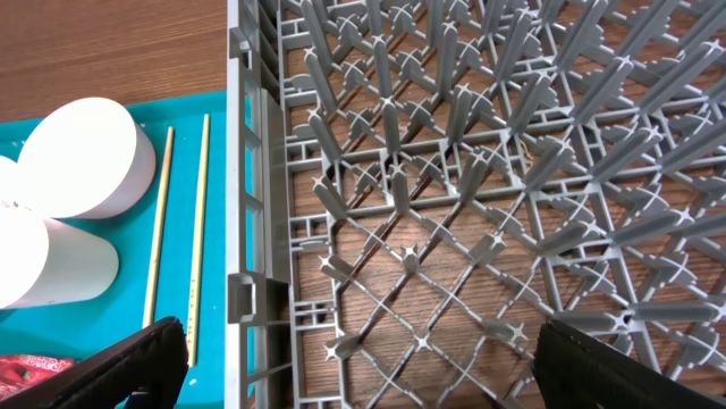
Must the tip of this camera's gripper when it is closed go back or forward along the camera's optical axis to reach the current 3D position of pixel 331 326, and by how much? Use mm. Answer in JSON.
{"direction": "forward", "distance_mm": 198}

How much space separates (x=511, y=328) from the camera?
202 millimetres

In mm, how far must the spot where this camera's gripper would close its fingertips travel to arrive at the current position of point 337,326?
203

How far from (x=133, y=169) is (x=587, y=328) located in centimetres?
38.0

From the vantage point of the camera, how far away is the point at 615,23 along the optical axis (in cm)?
34.2

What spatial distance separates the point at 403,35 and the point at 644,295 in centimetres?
30.6

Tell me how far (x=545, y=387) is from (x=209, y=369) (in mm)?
293

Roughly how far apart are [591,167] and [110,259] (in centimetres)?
42.5

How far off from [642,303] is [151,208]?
0.422 meters

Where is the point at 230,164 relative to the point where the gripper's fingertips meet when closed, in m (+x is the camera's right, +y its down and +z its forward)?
(-0.087, -0.061, 0.154)

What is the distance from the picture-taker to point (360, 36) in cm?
35.7

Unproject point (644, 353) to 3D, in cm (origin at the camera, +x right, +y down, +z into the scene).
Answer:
(20.1, 10.6, 25.6)

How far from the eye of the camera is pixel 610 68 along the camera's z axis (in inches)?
9.71

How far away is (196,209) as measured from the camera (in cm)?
34.8

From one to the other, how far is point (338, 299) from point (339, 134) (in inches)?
6.09

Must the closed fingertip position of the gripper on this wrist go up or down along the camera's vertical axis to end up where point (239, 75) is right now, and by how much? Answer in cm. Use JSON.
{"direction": "up", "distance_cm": 12.9}

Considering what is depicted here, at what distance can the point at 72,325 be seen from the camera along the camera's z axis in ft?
1.115

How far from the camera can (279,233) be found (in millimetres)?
295

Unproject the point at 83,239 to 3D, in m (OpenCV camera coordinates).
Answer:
(-0.235, 0.031, 0.311)

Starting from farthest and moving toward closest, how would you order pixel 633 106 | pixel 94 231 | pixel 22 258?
pixel 94 231
pixel 633 106
pixel 22 258

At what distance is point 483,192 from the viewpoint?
306mm

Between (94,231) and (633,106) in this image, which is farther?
(94,231)

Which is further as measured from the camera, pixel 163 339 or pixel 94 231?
pixel 94 231

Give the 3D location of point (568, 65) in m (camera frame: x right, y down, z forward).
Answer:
(0.181, -0.119, 0.315)

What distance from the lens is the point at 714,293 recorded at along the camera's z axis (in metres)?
0.264

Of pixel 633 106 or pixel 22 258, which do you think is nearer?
pixel 22 258

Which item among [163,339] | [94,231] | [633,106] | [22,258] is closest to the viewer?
[163,339]
